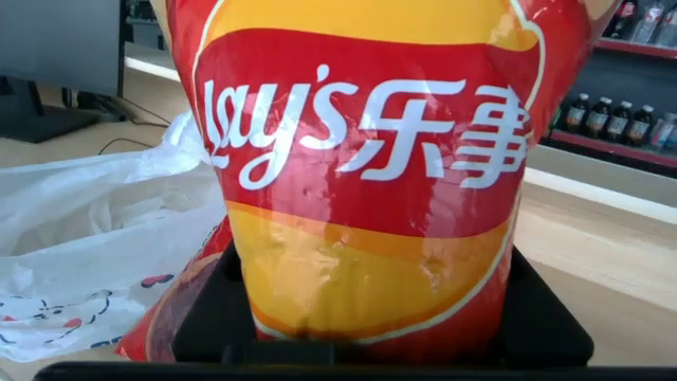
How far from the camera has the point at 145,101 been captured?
810mm

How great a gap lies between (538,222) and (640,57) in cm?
150.8

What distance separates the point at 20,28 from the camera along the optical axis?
66.7 cm

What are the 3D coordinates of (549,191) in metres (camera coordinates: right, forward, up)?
(0.303, 0.497, 0.003)

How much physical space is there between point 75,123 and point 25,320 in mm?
642

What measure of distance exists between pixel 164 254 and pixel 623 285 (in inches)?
23.75

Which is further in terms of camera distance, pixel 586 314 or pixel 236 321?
pixel 586 314

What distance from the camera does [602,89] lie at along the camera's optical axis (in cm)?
158.8

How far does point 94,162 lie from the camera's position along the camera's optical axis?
445 mm

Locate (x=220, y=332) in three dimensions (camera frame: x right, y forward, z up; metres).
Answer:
(-0.024, 0.072, -0.029)

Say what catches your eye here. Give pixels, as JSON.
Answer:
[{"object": "chips bag", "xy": [370, 181]}]

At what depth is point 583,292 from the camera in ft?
1.630

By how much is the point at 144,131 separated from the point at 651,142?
1897 millimetres

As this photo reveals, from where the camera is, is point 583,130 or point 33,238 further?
point 583,130

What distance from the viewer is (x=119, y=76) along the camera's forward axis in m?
0.665

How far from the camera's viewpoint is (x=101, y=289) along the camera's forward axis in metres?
0.285

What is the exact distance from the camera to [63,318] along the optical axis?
274 mm

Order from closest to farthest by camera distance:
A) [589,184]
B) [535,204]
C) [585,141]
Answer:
[589,184]
[535,204]
[585,141]
